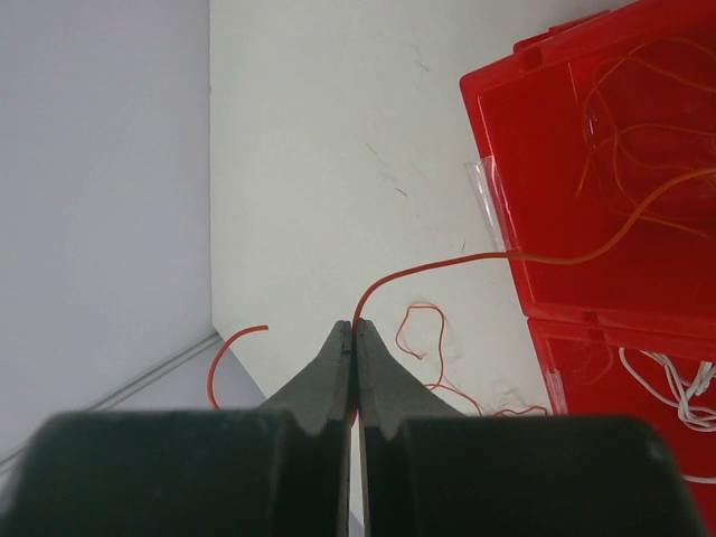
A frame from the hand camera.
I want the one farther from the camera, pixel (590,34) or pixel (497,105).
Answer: pixel (497,105)
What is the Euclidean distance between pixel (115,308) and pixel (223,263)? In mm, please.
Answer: 198
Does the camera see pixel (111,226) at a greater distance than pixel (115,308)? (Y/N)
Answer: N
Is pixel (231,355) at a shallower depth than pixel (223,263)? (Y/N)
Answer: N
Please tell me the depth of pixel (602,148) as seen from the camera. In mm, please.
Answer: 223
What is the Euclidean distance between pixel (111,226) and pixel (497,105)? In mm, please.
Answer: 573
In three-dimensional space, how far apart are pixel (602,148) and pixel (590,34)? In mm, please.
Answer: 95
